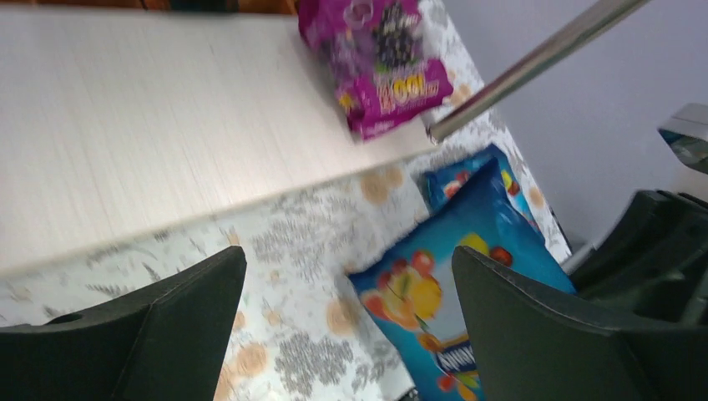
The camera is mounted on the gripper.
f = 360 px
camera-to-surface at column 488, row 44 distance	754 mm
the surface at column 123, row 210 z distance from camera	262 mm
the surface at column 139, row 195 → the surface at column 327, row 53 length	226 mm
range to the surface at column 406, row 332	335 mm
distance camera to the surface at column 327, row 53	371 mm
the surface at column 285, row 233 distance from viewpoint	391 mm
the surface at column 139, row 195 distance to camera	270 mm
the surface at column 376, row 111 z-depth	372 mm
